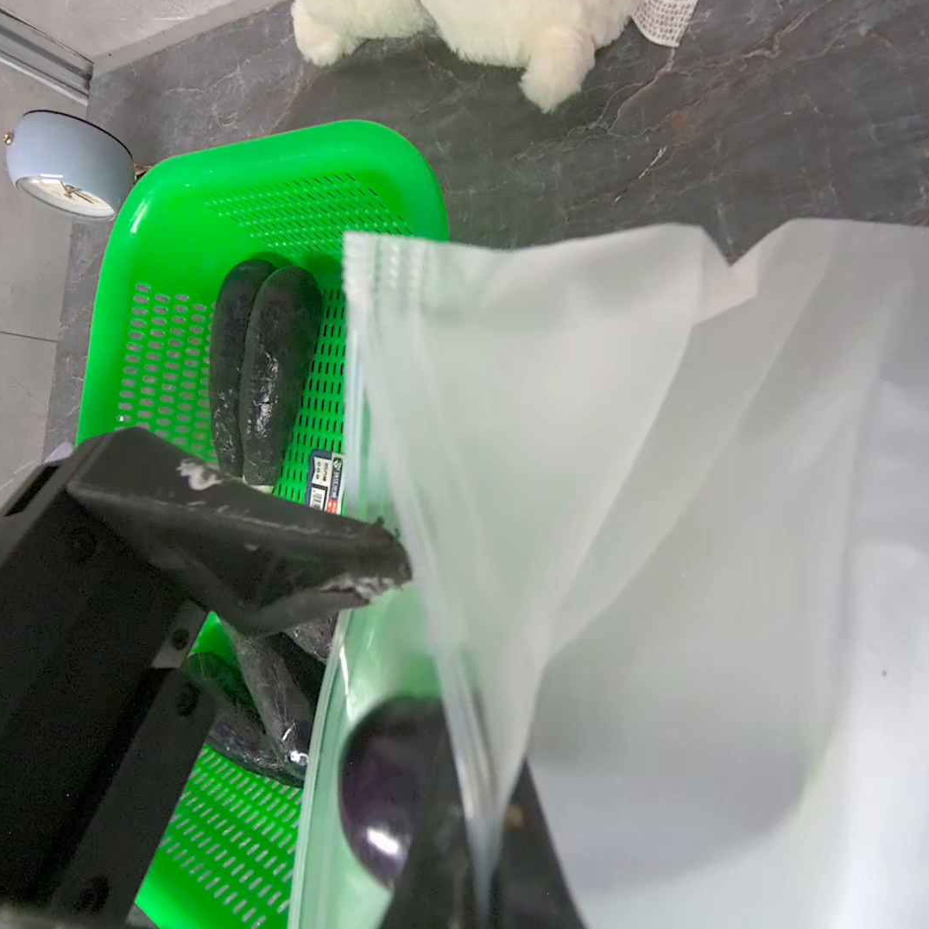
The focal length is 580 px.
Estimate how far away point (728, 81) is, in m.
0.269
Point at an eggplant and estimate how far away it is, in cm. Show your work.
Pixel: (287, 315)
Edges: (243, 369), (304, 385)
Apparent span = √((304 - 243)² + (385 - 369)²) = 63 px
Actual span ≈ 3.7 cm
Depth = focal length × actual span / apparent span = 580 × 3.7 / 63 = 34.1 cm
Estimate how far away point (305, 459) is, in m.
0.384
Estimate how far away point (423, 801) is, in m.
0.076
